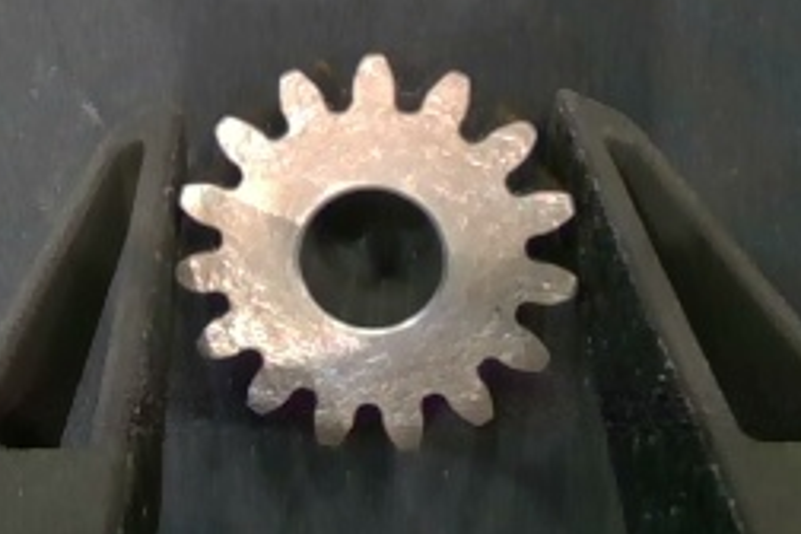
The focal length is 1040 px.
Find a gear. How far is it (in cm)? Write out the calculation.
Position in the image: (376, 147)
Opposite edges: (371, 404), (386, 61)
Span in pixels = sqrt((386 - 371)**2 + (404 - 61)**2) = 343 px
True span ~ 3.9 cm
Distance = focal length * true span / span in pixels = 1040 * 3.9 / 343 = 11.8 cm
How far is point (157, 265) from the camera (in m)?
0.095
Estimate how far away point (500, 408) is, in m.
0.133
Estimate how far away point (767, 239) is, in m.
0.126
